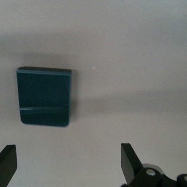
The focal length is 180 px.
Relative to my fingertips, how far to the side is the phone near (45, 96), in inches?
From here, 1.4 in to the left.

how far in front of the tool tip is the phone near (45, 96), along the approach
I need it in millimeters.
79 mm in the pointing direction.

